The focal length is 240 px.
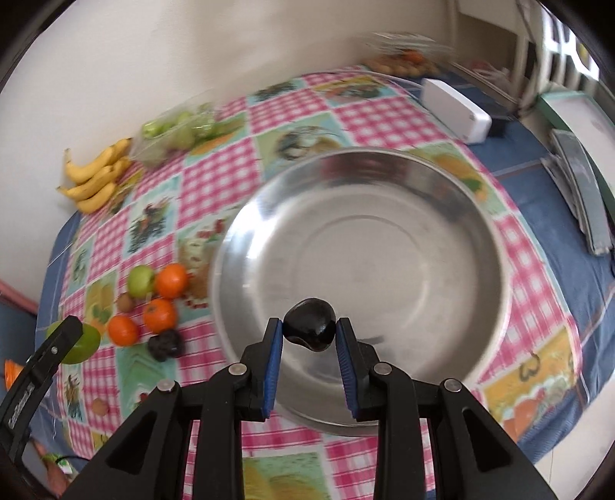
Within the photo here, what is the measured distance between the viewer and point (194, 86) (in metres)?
0.344

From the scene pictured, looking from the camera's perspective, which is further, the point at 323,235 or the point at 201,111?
the point at 201,111

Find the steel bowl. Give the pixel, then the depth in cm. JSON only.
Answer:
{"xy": [384, 215], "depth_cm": 20.3}

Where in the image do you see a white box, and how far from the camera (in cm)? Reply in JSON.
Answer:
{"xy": [456, 110], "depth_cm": 20.5}

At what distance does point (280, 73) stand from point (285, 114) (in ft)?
0.588

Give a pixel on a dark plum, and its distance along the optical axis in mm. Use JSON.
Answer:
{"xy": [309, 329], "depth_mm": 114}

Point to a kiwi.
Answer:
[100,406]

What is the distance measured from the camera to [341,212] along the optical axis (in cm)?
21.5

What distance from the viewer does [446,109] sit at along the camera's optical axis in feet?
0.725

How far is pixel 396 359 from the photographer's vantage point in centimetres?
15.3

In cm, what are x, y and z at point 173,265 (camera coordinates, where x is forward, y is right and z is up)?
(20.5, -13.0, -0.1)

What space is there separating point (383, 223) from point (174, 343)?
0.708 feet

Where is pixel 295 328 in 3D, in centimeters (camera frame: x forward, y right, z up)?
(11.7, -0.5, -3.2)

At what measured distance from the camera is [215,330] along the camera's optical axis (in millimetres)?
161

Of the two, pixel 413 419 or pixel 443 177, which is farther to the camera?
pixel 443 177

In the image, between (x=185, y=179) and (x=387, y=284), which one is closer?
(x=387, y=284)

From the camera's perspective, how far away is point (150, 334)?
21.1 centimetres

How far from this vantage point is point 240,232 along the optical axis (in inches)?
7.93

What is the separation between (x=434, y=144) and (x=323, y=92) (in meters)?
0.218

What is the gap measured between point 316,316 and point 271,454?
0.129m

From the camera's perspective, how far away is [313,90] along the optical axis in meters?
0.340
